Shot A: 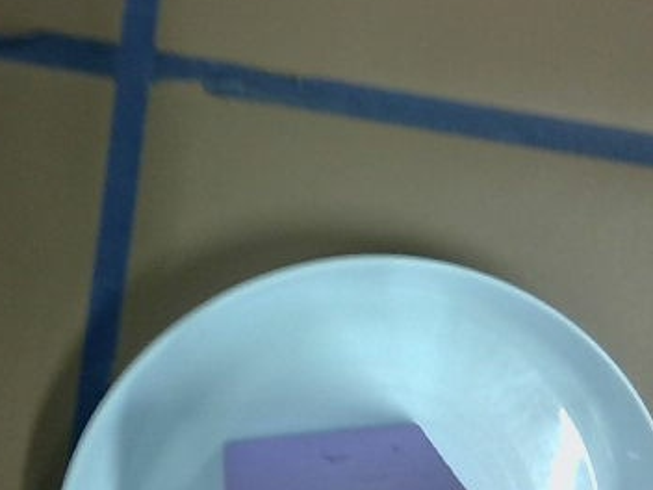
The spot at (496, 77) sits 263 mm from the camera.
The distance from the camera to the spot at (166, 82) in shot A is 247 mm.
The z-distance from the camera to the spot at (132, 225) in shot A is 251 mm.
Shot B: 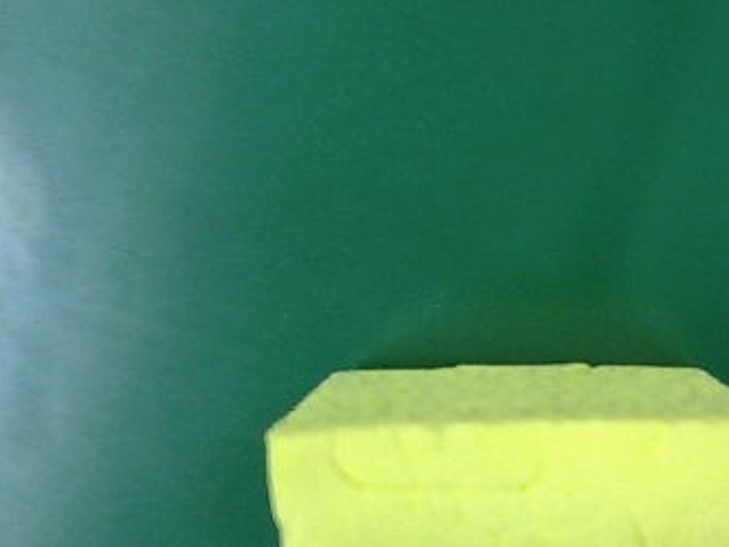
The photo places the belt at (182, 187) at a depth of 171 mm.
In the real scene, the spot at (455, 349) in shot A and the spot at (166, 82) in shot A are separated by 116 mm, point to point.
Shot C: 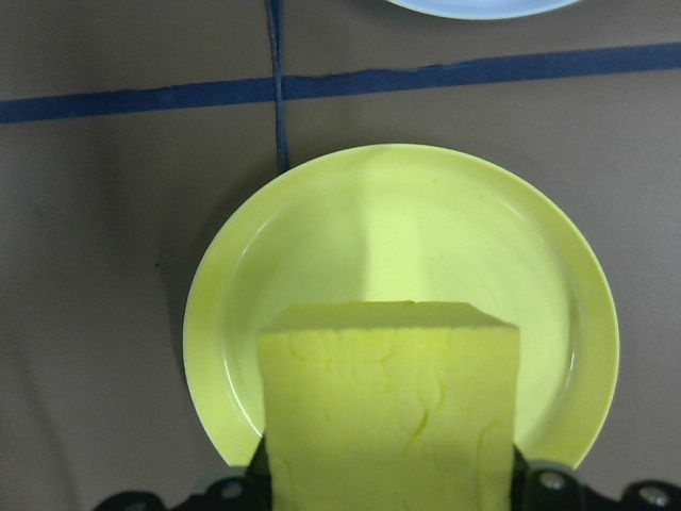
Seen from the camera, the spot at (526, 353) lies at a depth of 231 mm.
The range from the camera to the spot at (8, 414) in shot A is 255 mm.
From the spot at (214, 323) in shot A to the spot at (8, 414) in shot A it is 73 mm.
